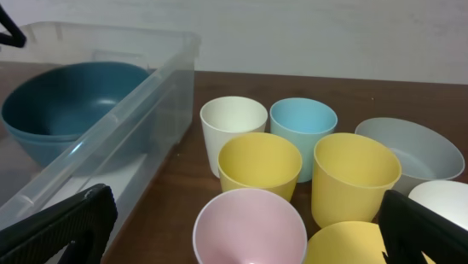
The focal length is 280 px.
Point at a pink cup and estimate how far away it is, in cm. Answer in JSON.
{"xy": [250, 230], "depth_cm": 23.0}
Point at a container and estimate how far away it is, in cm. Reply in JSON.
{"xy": [107, 43], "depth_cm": 41.3}
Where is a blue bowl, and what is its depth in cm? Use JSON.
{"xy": [62, 101], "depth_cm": 37.3}
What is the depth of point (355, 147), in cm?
28.5
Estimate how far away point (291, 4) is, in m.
0.534
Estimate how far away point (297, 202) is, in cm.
31.1
